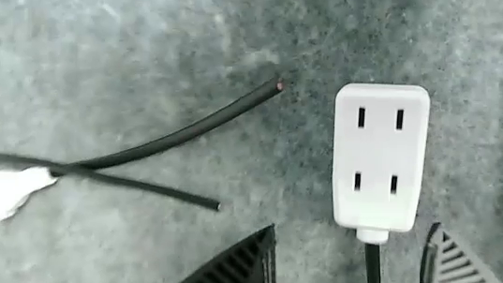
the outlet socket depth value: 14cm
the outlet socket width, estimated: 3cm
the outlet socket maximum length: 5cm
